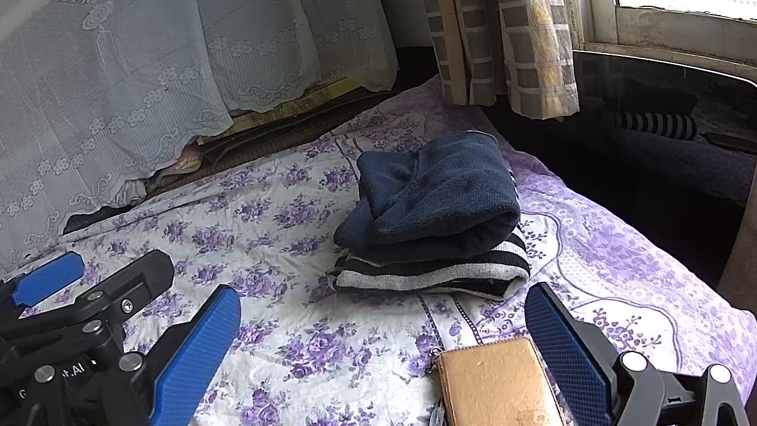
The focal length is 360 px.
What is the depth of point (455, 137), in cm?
46.1
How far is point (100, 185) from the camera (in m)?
0.68
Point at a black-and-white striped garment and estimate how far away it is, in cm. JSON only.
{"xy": [495, 275], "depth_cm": 30.1}
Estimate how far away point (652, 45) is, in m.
0.46
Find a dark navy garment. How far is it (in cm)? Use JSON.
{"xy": [444, 199], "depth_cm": 32.1}
